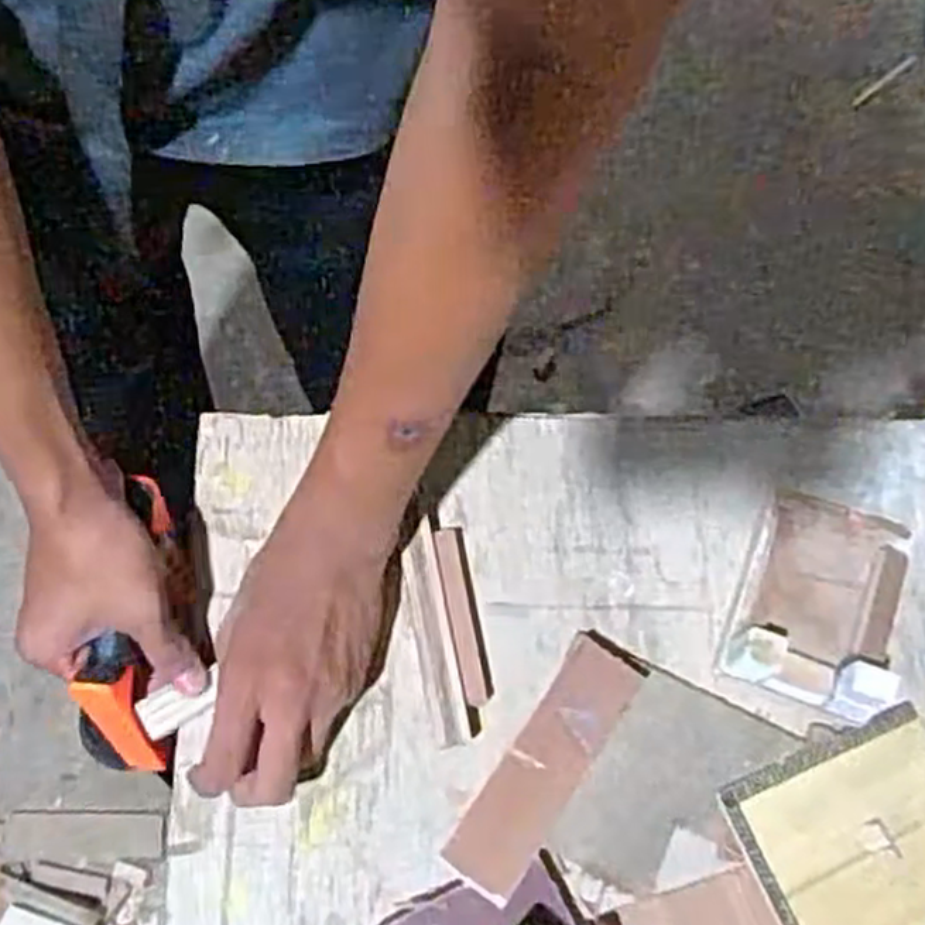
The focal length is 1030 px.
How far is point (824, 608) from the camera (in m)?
0.52
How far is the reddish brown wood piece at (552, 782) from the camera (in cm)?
51.3
